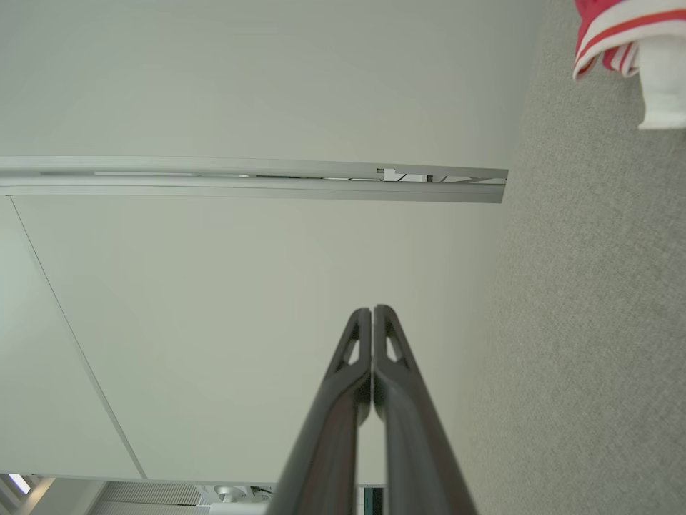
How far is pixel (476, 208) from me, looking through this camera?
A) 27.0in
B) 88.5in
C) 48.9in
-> A) 27.0in
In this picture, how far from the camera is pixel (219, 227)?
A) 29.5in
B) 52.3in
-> A) 29.5in
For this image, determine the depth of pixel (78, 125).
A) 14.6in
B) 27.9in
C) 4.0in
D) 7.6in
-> B) 27.9in
